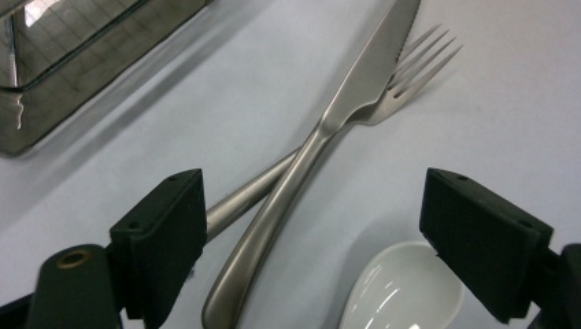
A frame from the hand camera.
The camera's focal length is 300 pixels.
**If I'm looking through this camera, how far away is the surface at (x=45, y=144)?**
0.16 metres.

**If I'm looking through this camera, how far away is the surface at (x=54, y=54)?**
0.16 metres.

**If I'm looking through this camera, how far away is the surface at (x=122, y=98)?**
0.16 metres.

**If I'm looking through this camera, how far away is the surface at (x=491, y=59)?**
0.18 metres.

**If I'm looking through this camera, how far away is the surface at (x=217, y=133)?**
0.16 metres.

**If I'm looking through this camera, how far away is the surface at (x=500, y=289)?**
0.07 metres.

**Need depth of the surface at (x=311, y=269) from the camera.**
0.15 metres.

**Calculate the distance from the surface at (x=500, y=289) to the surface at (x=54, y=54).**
0.22 metres.

